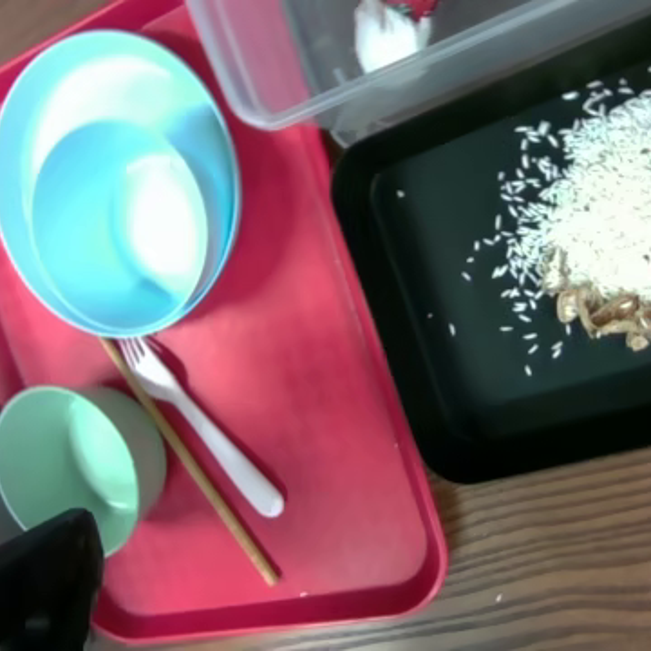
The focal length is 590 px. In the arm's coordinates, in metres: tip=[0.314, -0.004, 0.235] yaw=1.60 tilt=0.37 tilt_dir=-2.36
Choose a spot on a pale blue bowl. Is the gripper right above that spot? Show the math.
Pale blue bowl: pixel (107, 78)
Where the gripper would land: (497, 321)
Gap right in the picture ~ -0.236 m
Gap up in the picture ~ 0.140 m
Picture right, in the arm's axes = (cos(yaw), sin(yaw)) = (cos(1.60), sin(1.60)) = (-0.029, 1.000)
Picture up, in the arm's axes = (-sin(yaw), cos(yaw)) = (-1.000, -0.029)
Move = gap right * picture right + gap up * picture up = -0.236 * (-0.029, 1.000) + 0.140 * (-1.000, -0.029) = (-0.133, -0.240) m
Target = tip + move = (0.314, -0.004) + (-0.133, -0.240) = (0.181, -0.244) m
Length of the move = sqrt((-0.133)**2 + (-0.240)**2) = 0.274 m
Lined up (within 0.02 m)? 0.274 >= 0.02, so no
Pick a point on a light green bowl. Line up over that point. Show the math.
Light green bowl: pixel (80, 452)
Where the gripper would land: (497, 321)
Gap right in the picture ~ -0.293 m
Gap up in the picture ~ -0.110 m
Picture right, in the arm's axes = (cos(yaw), sin(yaw)) = (cos(1.60), sin(1.60)) = (-0.029, 1.000)
Picture up, in the arm's axes = (-sin(yaw), cos(yaw)) = (-1.000, -0.029)
Move = gap right * picture right + gap up * picture up = -0.293 * (-0.029, 1.000) + (-0.110) * (-1.000, -0.029) = (0.118, -0.290) m
Target = tip + move = (0.314, -0.004) + (0.118, -0.290) = (0.432, -0.294) m
Length of the move = sqrt(0.118**2 + (-0.290)**2) = 0.313 m
Lined up before moving (within 0.02 m)? 0.313 >= 0.02, so no
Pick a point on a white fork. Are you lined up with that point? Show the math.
White fork: pixel (160, 382)
Where the gripper would land: (497, 321)
Gap right in the picture ~ -0.218 m
Gap up in the picture ~ -0.051 m
Picture right, in the arm's axes = (cos(yaw), sin(yaw)) = (cos(1.60), sin(1.60)) = (-0.029, 1.000)
Picture up, in the arm's axes = (-sin(yaw), cos(yaw)) = (-1.000, -0.029)
Move = gap right * picture right + gap up * picture up = -0.218 * (-0.029, 1.000) + (-0.051) * (-1.000, -0.029) = (0.057, -0.217) m
Target = tip + move = (0.314, -0.004) + (0.057, -0.217) = (0.371, -0.221) m
Length of the move = sqrt(0.057**2 + (-0.217)**2) = 0.224 m
Lined up (within 0.02 m)? 0.224 >= 0.02, so no
